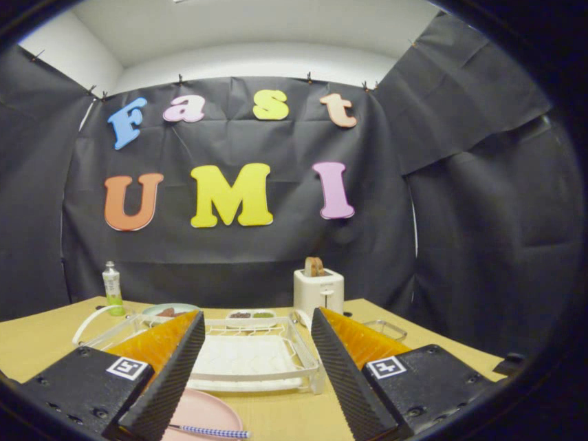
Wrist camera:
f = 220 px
**Estimate the distance between the camera and pixel (x=89, y=244). Report lengths in m.**
0.687

**Is the green-and-white bottle located at (x=111, y=290) less than 0.78 meters out from the lens? (yes/no)**
Yes

**Need depth of the white toaster located at (x=319, y=293) from the camera. Report lengths in m.**
0.569

